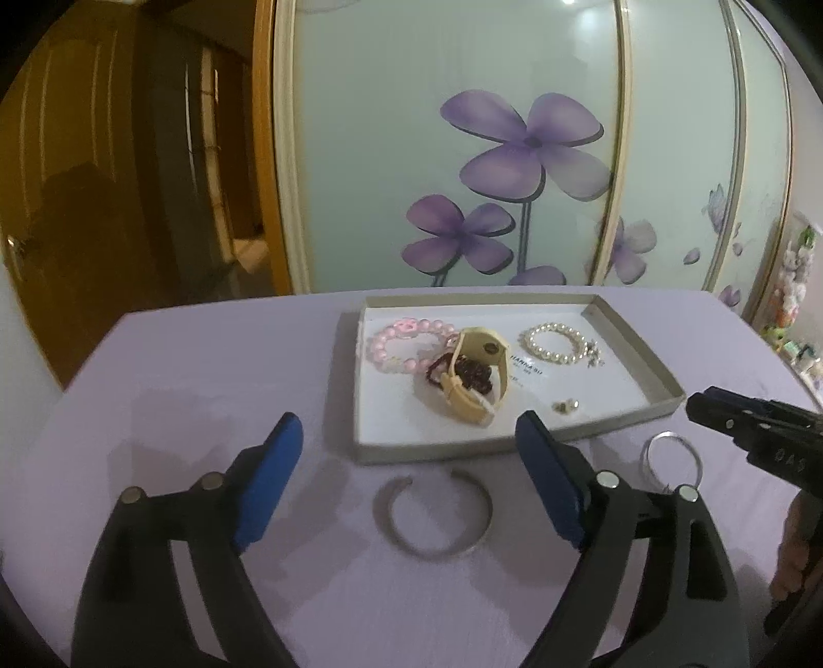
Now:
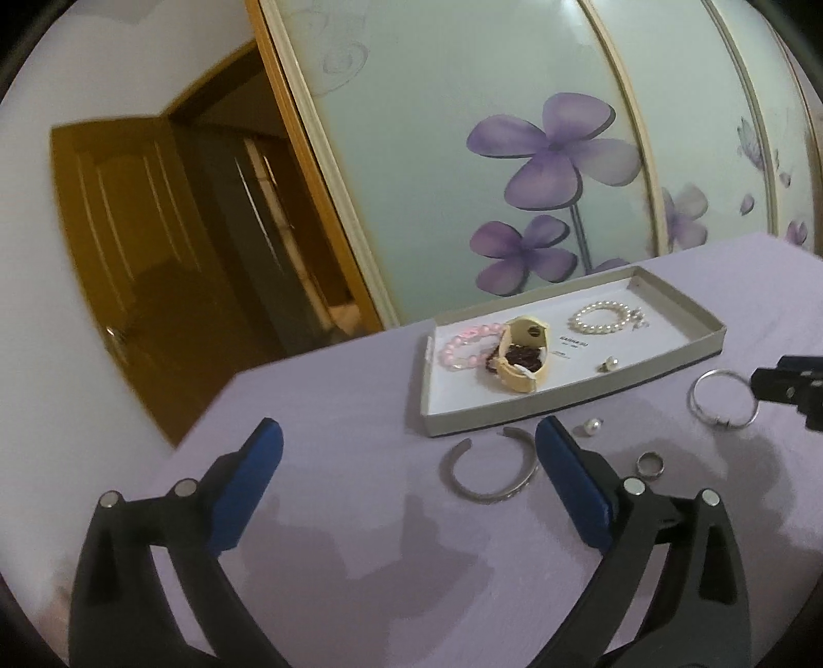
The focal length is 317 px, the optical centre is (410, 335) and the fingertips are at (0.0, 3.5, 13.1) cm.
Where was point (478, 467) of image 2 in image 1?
[420, 515]
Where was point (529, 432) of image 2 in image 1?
[480, 476]
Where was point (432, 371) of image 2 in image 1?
[361, 369]
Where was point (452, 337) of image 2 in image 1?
[384, 325]
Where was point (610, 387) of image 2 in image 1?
[568, 433]
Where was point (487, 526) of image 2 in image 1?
[431, 589]
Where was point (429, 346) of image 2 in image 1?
[359, 334]
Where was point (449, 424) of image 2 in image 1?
[388, 454]
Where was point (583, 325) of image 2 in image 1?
[538, 348]
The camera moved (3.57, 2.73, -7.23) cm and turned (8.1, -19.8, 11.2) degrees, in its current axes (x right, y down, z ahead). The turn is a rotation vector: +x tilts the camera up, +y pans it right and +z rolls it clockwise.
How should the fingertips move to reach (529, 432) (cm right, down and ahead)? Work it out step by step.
Same point in image 1: (480, 476)
Lens distortion: small
Corrected for the turn = (480, 476) rotated by (-8.1, 19.8, -11.2) degrees = (663, 533)
Disparity in x = 663 - 529 = 134 px
Pixels from centre = 663 - 410 = 253 px
Depth = (focal length * move right - pixels from centre * move ahead) / disparity = (317 * 3.57 - 253 * (-7.23)) / 134 = (1131.69 - (-1829.19)) / 134 = 2960.88 / 134 = 22.1 cm
Right of the camera ≈ 9.0 cm
Down from the camera ≈ 7.4 cm
Offset = (right, down, depth) - fingertips = (9.0, 7.4, 22.1) - (0.0, 3.5, 13.1) = (9.0, 3.9, 9.0) cm
Between the fingers? no
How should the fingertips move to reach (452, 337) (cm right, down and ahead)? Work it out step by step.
Same point in image 1: (384, 325)
Lens distortion: small
Corrected for the turn = (384, 325) rotated by (-8.1, 19.8, -11.2) degrees = (498, 365)
Disparity in x = 498 - 452 = 46 px
Pixels from centre = 498 - 410 = 88 px
Depth = (focal length * move right - pixels from centre * move ahead) / disparity = (317 * 3.57 - 88 * (-7.23)) / 46 = (1131.69 - (-636.24)) / 46 = 1767.93 / 46 = 38.4 cm
Right of the camera = (x - centre x) * depth / focal length = (452 - 410) * 38.4 / 317 = 5.1 cm
Down from the camera = (y - centre y) * depth / focal length = (337 - 335) * 38.4 / 317 = 0.2 cm
Offset = (right, down, depth) - fingertips = (5.1, 0.2, 38.4) - (0.0, 3.5, 13.1) = (5.1, -3.3, 25.3) cm
Between the fingers? no
